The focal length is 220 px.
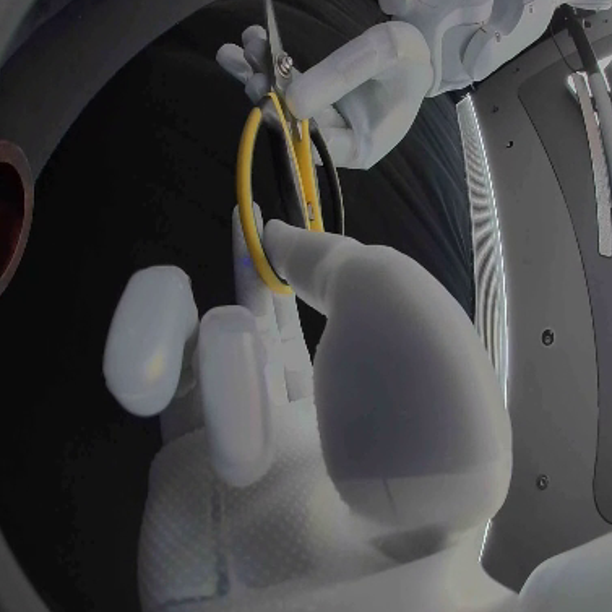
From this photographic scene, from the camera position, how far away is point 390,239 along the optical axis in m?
0.852

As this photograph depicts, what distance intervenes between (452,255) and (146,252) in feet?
4.765

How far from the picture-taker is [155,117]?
454 mm

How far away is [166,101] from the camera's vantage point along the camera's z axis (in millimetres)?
471

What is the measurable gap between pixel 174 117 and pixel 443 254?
4.395 ft

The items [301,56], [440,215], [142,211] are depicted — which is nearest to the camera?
[142,211]

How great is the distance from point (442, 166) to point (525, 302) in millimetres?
966

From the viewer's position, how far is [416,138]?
3.725 ft

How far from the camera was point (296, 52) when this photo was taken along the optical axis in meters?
0.744

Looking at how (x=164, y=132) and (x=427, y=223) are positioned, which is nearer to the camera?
(x=164, y=132)

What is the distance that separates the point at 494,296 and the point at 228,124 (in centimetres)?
161.1

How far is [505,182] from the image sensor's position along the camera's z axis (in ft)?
3.970

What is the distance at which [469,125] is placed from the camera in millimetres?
1691

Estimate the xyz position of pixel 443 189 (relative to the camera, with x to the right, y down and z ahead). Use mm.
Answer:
(939, -646, 1221)

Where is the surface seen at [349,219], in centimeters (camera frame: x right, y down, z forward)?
(15.6, -24.9, 75.0)

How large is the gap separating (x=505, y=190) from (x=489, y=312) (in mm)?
915

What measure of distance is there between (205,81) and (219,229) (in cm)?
44.7

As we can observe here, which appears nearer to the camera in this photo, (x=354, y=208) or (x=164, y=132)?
(x=164, y=132)

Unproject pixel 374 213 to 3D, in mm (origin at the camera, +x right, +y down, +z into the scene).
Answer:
(274, -301, 823)

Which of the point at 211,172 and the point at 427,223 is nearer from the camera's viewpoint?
the point at 211,172

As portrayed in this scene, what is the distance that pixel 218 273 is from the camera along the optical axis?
0.519m

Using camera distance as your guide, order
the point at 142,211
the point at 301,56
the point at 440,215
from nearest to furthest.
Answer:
the point at 142,211 → the point at 301,56 → the point at 440,215

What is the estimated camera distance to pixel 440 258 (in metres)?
1.048
